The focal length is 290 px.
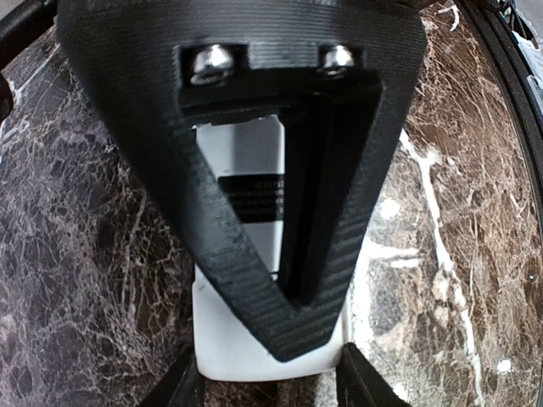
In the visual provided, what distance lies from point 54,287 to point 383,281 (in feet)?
0.467

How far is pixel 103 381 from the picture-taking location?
0.302 feet

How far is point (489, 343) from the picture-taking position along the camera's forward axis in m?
0.109

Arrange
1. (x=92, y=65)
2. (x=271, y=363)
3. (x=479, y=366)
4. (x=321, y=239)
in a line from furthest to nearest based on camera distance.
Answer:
(x=479, y=366)
(x=271, y=363)
(x=321, y=239)
(x=92, y=65)

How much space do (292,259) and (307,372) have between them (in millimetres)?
44

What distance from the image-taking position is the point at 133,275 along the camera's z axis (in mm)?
106

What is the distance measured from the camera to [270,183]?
101mm

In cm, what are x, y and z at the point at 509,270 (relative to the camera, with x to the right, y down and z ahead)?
(13.8, 3.7, 12.1)

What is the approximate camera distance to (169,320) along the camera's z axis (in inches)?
4.04

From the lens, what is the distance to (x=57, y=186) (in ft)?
0.367

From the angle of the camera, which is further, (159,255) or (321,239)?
(159,255)

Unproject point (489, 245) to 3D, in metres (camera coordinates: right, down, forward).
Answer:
(0.122, 0.022, 0.123)

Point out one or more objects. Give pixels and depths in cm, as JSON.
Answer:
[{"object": "remote", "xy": [216, 339], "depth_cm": 8.6}]

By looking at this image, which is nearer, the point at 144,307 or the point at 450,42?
the point at 144,307

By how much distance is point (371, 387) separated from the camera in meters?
0.062

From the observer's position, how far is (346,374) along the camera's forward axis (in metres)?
0.074

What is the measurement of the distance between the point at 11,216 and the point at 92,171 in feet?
0.170

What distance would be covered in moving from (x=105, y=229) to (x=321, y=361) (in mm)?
97
